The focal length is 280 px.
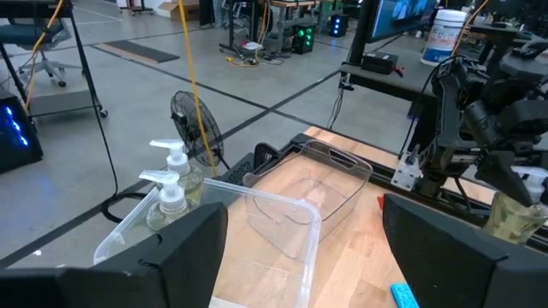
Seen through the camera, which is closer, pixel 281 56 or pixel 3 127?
pixel 3 127

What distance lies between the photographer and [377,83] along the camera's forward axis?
3.460 ft

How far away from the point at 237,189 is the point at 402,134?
9.226ft

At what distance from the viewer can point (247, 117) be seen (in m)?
2.84

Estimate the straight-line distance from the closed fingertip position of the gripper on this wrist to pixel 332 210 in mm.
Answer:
539

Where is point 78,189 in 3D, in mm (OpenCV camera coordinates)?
(-1276, 212, 1770)

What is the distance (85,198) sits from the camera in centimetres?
171.2

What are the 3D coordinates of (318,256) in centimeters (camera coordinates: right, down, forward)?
(7.9, 18.7, 52.0)

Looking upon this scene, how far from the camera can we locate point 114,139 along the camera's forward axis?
89.41 inches

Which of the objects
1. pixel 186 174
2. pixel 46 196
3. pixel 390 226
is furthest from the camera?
pixel 46 196

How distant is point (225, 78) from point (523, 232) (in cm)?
362.3

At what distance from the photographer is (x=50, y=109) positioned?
231.0 centimetres

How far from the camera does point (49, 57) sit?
3.40 meters

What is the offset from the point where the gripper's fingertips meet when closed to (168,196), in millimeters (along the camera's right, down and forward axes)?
(-128, 24, 193)

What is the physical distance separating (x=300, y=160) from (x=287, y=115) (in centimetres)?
219.9

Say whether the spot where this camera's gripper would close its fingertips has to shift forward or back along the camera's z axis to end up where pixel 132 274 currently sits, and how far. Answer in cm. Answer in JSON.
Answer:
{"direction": "back", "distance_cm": 6.0}

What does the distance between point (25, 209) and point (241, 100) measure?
2120mm

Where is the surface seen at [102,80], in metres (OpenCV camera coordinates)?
(-2.047, -0.894, 3.232)

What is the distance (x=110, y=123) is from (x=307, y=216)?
2591mm

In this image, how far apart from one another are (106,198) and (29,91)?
66.88 inches

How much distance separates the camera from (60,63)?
3.06 meters

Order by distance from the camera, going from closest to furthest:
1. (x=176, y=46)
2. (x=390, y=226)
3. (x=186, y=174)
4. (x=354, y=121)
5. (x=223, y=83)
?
(x=390, y=226)
(x=186, y=174)
(x=354, y=121)
(x=223, y=83)
(x=176, y=46)

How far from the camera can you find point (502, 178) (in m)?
0.40

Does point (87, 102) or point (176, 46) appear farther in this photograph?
point (176, 46)

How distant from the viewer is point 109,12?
5.86 meters

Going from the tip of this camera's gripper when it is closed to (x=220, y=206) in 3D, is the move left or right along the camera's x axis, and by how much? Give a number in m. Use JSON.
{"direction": "left", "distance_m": 0.029}
